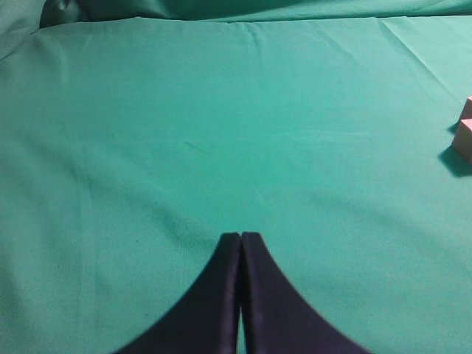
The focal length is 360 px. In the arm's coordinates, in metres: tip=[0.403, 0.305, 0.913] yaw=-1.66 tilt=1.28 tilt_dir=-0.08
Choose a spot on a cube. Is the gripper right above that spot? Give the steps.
Cube: pixel (464, 136)
Where the gripper would land: below the picture
Gap right in the picture ≈ 0.209 m
Gap up in the picture ≈ 0.213 m
Picture right, in the arm's axes = (cos(yaw), sin(yaw)) = (cos(-1.66), sin(-1.66)) = (-0.089, -0.996)
Picture up, in the arm's axes = (-sin(yaw), cos(yaw)) = (0.996, -0.089)
Move = gap right * picture right + gap up * picture up = 0.209 * (-0.089, -0.996) + 0.213 * (0.996, -0.089) = (0.194, -0.227) m
New position = tip + move = (0.403, 0.305) + (0.194, -0.227) = (0.597, 0.078) m
Distance to move = sqrt(0.194^2 + (-0.227)^2) = 0.299 m
Lined up (within 0.02 m)? 0.299 >= 0.02, so no
